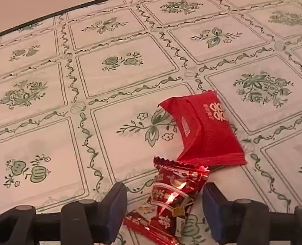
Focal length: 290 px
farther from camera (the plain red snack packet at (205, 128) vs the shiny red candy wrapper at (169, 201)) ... The plain red snack packet
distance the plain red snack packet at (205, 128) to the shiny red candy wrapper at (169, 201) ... 53 mm
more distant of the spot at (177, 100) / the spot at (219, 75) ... The spot at (219, 75)
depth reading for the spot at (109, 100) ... 236 mm
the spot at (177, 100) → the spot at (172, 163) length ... 53 mm
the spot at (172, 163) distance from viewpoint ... 161 mm
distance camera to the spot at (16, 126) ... 228 mm
